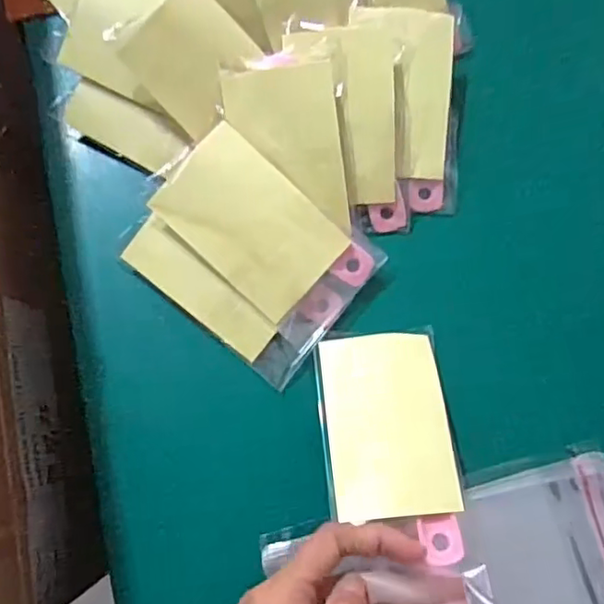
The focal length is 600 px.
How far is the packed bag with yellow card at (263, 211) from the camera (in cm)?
31.8
